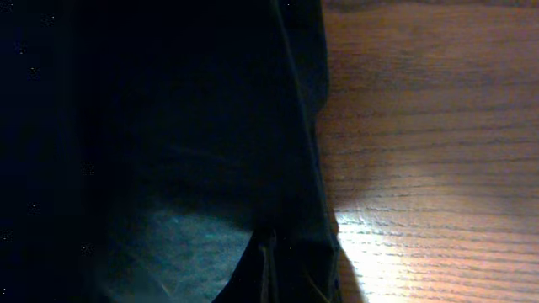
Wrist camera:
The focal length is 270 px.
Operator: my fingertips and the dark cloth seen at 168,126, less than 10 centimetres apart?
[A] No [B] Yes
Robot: B
